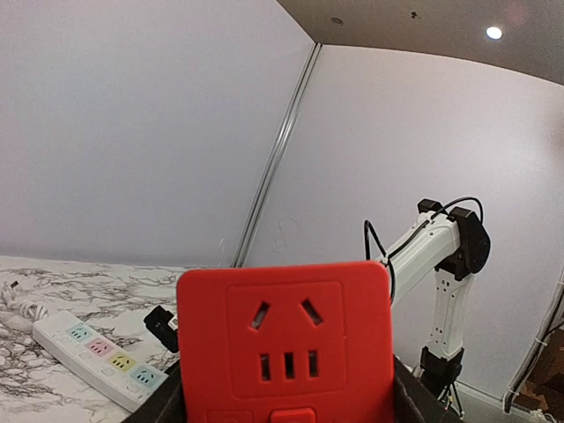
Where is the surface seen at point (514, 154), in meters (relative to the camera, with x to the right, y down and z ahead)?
(0.640, -0.178, 0.661)

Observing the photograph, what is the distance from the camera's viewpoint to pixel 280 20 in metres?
0.896

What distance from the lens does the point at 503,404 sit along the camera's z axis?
54.6cm

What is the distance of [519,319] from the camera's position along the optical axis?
59.7 cm

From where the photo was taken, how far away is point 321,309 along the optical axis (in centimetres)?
7.5

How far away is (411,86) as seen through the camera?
2.795 feet

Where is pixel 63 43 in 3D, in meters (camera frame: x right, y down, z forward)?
(-0.486, -0.376, 0.440)

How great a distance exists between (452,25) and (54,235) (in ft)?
7.586

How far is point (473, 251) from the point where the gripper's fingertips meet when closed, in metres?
0.393

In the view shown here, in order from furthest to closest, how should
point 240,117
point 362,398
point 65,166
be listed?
point 240,117 > point 65,166 > point 362,398

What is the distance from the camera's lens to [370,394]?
0.071 meters

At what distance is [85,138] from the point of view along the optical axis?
1.867 ft

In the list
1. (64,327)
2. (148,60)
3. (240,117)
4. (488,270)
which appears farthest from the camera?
(240,117)

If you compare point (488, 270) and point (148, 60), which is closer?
point (148, 60)

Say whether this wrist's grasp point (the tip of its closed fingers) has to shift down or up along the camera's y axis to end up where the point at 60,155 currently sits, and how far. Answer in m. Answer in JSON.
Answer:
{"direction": "up", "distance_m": 0.193}

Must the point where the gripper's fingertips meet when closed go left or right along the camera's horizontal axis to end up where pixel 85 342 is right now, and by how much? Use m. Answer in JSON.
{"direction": "left", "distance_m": 0.290}

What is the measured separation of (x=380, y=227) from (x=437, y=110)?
0.410 m

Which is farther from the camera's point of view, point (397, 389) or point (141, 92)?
point (141, 92)

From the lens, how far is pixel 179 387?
76mm

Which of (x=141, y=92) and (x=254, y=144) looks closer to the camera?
(x=141, y=92)

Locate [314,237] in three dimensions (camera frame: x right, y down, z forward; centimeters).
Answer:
(8.8, 6.5, 97.5)

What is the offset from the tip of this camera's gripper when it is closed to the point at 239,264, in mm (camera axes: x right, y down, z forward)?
(-184, 126, 1023)

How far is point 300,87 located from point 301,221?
0.518 meters

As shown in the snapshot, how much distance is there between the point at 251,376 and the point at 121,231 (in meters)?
0.778

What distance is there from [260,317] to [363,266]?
0.031 m

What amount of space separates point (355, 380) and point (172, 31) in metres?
0.837

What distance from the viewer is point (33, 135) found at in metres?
0.464
